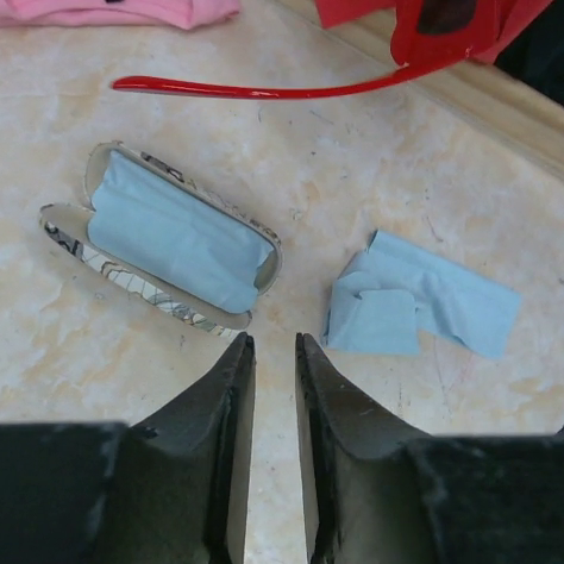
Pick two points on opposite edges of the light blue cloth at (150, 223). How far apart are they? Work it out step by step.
Physical size: about 13.8 cm
Edges: (95, 192), (253, 282)
Apparent size = sqrt((253 - 95)^2 + (282 - 192)^2) = 182 px
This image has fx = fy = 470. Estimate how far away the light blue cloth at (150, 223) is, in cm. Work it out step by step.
Distance from the camera = focal length * physical size / apparent size = 470 * 13.8 / 182 = 35.6 cm
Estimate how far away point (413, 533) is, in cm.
3.2
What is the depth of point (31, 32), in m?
0.393
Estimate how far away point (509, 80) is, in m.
0.400
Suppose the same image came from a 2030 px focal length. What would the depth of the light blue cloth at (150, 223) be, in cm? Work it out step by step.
Distance from the camera = focal length * physical size / apparent size = 2030 * 13.8 / 182 = 153.9 cm
